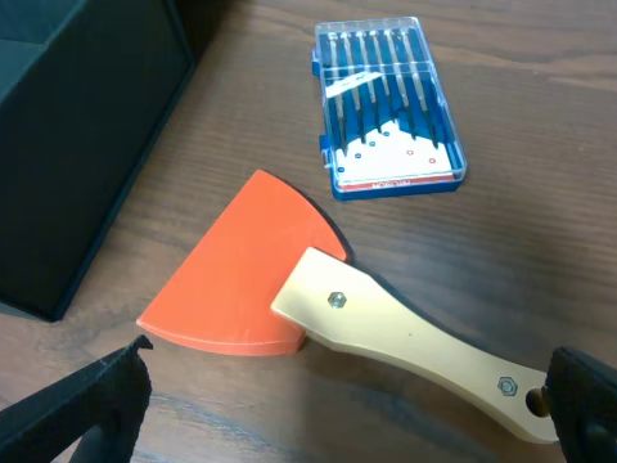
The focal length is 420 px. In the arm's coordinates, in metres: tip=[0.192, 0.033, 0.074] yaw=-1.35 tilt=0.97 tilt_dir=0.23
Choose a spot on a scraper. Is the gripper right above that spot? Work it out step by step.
Scraper: at (323, 302)
Going straight down, the gripper lands at: (345, 425)
Offset right in the picture ≈ -0.009 m
Offset up in the picture ≈ 0.046 m
Picture right, in the arm's axes = (cos(yaw), sin(yaw)) = (cos(-1.35), sin(-1.35)) = (0.219, -0.976)
Picture up, in the arm's axes = (-sin(yaw), cos(yaw)) = (0.976, 0.219)
Move = offset right × picture right + offset up × picture up = -0.009 × (0.219, -0.976) + 0.046 × (0.976, 0.219) = (0.043, 0.019) m
New position = tip + move = (0.192, 0.033) + (0.043, 0.019) = (0.235, 0.052) m
Length of the move = √(0.043² + 0.019²) = 0.047 m
Lined up (within 0.02 m)? 0.047 ≥ 0.02, so no
